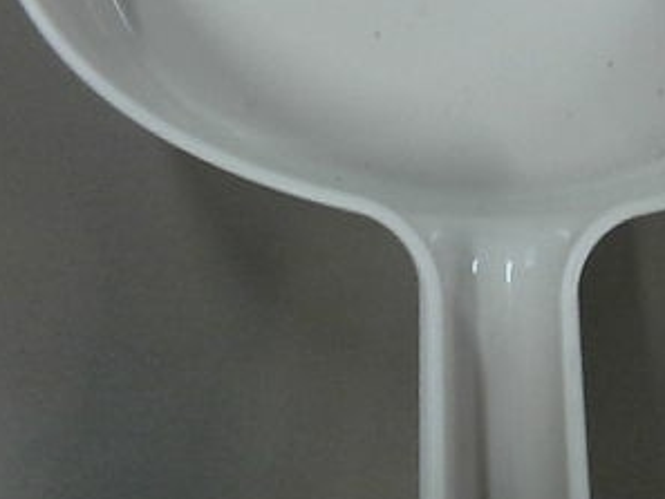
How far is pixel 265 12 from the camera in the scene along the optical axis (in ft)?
0.83

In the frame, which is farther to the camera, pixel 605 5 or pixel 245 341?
pixel 245 341

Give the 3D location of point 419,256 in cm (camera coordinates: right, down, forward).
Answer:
(1.7, 0.1, 20.2)

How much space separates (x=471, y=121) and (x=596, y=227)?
0.202ft

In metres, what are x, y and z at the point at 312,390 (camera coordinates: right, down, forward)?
(-0.005, 0.036, 0.266)

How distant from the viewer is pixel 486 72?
0.833 feet

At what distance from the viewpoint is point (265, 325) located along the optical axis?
0.27 m

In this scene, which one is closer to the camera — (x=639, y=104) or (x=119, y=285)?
(x=639, y=104)

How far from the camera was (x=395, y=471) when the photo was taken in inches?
10.29

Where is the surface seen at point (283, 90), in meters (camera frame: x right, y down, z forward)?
(-0.012, -0.038, 0.255)

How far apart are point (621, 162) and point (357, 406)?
90mm

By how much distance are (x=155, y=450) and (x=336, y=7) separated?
119 millimetres

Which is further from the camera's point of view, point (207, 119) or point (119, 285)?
point (119, 285)

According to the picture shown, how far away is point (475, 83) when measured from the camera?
25.4cm

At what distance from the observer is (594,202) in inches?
8.59

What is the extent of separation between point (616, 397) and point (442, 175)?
7.3cm

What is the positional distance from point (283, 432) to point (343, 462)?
17 millimetres

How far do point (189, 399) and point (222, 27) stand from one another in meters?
0.09

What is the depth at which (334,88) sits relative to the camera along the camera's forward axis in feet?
0.84

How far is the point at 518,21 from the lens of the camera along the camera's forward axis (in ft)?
0.83

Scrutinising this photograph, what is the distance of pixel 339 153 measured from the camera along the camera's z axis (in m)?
0.26
